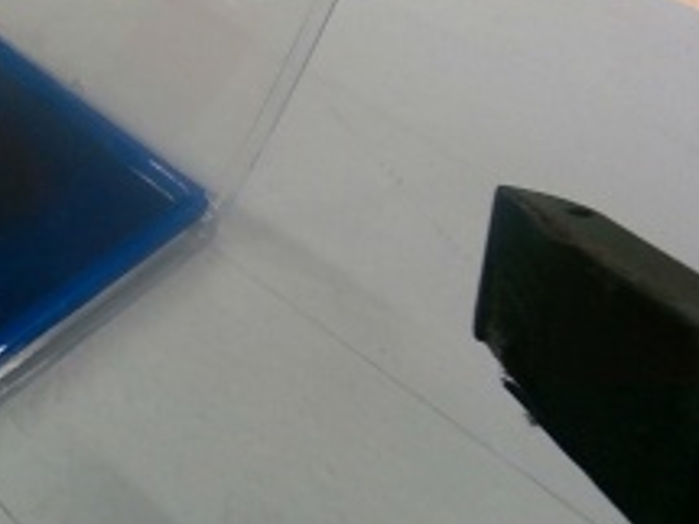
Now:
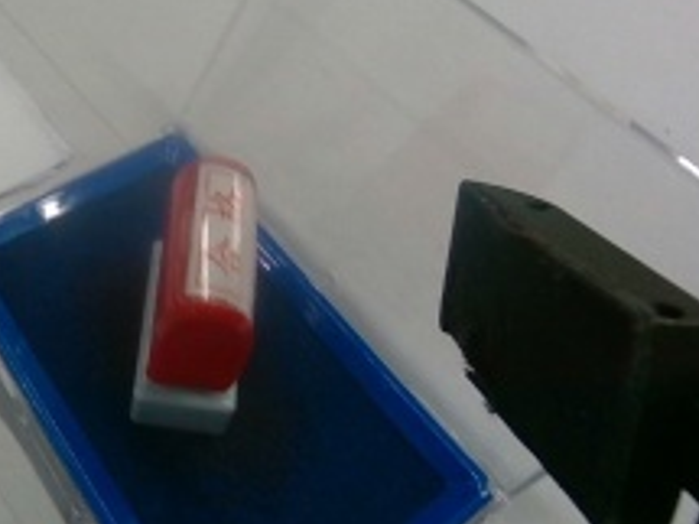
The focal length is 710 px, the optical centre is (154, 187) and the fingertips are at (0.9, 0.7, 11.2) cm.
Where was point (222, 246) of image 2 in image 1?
out of view
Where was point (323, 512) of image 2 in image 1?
[68, 229]
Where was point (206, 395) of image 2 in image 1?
out of view
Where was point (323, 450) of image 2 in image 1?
[70, 191]
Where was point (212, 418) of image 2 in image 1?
out of view
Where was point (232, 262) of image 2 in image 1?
out of view
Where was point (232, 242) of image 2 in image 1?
out of view
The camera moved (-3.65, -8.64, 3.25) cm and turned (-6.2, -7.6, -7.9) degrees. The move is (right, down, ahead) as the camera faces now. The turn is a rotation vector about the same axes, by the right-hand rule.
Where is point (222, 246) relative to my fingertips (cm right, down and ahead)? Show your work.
Same point in image 1: out of view, so can't triangulate
Depth by eye ≈ 14.0 cm
Right of the camera = (x - centre x) · depth / focal length = (222 - 154) · 14.0 / 710 = 1.3 cm
Down from the camera = (y - centre y) · depth / focal length = (246 - 187) · 14.0 / 710 = 1.2 cm
Offset = (right, down, depth) - fingertips = (1.3, 1.2, 14.0) - (0.9, 0.7, 11.2) = (0.4, 0.5, 2.8) cm
Between the fingers? no
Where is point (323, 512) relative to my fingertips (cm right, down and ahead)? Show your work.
Same point in image 1: (68, 229)
Lens distortion: small
With the camera's turn undone = (68, 229) rotated by (6.2, 7.6, 7.9) degrees = (163, 147)
Shift in y = 147 - 512 = -365 px
Pixels from centre = 147 - 187 = -40 px
Depth = (focal length · move down - pixels from centre · move ahead) / shift = (710 · (-8.64) - (-40) · 3.25) / (-365) = (-6134.4 - (-130)) / (-365) = -6004.4 / (-365) = 16.5 cm
Right of the camera = (x - centre x) · depth / focal length = (323 - 154) · 16.5 / 710 = 3.9 cm
Down from the camera = (y - centre y) · depth / focal length = (512 - 187) · 16.5 / 710 = 7.6 cm
Offset = (right, down, depth) - fingertips = (3.9, 7.6, 16.5) - (0.9, 0.7, 11.2) = (3.0, 6.9, 5.3) cm
Between the fingers? no
